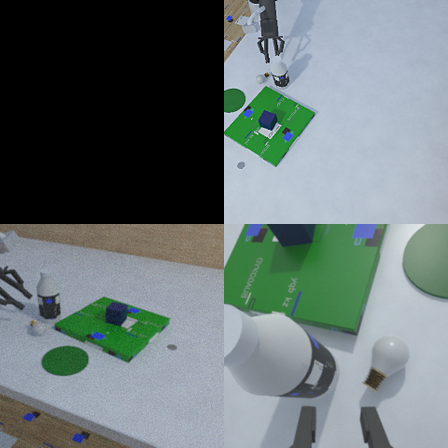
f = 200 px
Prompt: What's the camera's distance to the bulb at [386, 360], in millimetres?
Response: 176

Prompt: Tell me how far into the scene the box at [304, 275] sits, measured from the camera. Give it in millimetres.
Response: 240

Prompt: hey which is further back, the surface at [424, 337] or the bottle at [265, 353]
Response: surface at [424, 337]

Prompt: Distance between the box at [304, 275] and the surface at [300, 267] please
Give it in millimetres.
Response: 14

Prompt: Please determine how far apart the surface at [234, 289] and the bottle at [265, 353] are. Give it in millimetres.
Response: 198

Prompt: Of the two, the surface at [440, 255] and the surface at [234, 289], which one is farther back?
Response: surface at [234, 289]

